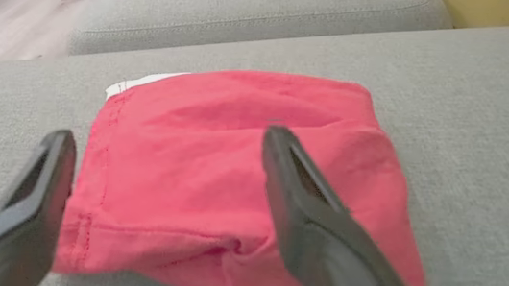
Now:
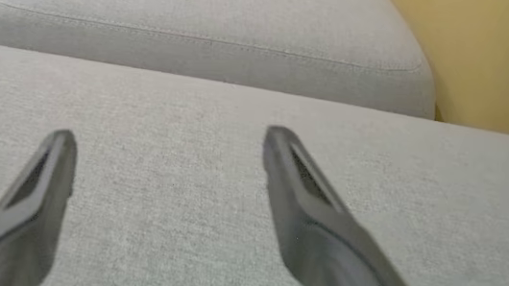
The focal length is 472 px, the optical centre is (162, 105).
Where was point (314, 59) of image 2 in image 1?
[340, 14]
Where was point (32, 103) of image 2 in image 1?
[144, 68]
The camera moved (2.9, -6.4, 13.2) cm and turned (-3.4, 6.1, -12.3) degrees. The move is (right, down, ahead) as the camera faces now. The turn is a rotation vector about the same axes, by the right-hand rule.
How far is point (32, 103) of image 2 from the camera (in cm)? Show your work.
In image 1: (144, 68)
Lens distortion: small
Corrected for the turn = (144, 68) rotated by (3.4, -6.1, 12.3) degrees = (105, 31)
Shift in x = 105 − 32 = 73 px
Pixels from centre = 105 − 162 = -57 px
Depth = (focal length × move right − pixels from centre × move ahead) / shift = (472 × 2.9 − (-57) × 13.2) / 73 = (1368.8 − (-752.4)) / 73 = 2121.2 / 73 = 29.1 cm
